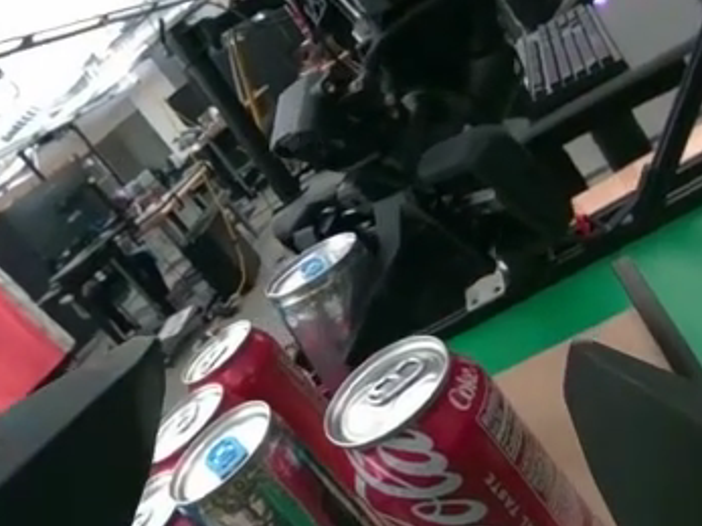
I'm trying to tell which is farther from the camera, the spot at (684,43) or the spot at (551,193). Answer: That would be the spot at (684,43).
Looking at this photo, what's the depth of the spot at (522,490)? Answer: 23.0cm or so.
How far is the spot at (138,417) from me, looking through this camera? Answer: 9.2cm, roughly.
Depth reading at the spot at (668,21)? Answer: The depth is 102.0cm.
